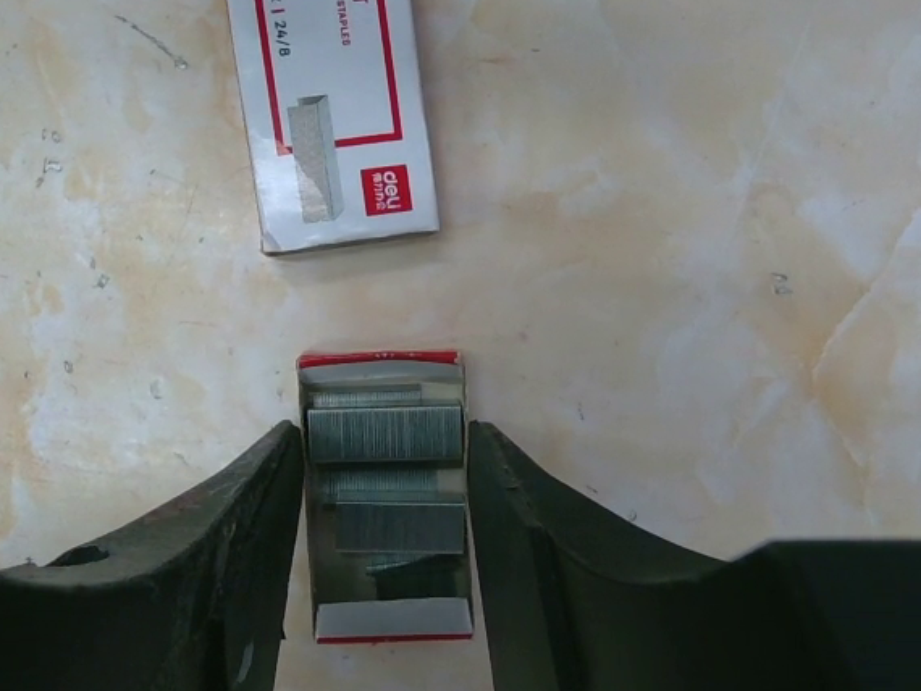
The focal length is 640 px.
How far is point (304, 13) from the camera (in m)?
0.13
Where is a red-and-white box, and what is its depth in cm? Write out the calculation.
Pixel: (323, 31)
Endpoints: (244, 108), (418, 84)
Size in the image = sqrt((418 - 244)**2 + (108 - 84)**2) = 176 px
True size ~ 3.7 cm
Distance from the camera = focal length * true size / size in the image = 640 * 3.7 / 176 = 13.5 cm
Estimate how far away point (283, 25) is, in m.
0.13
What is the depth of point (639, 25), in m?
0.14
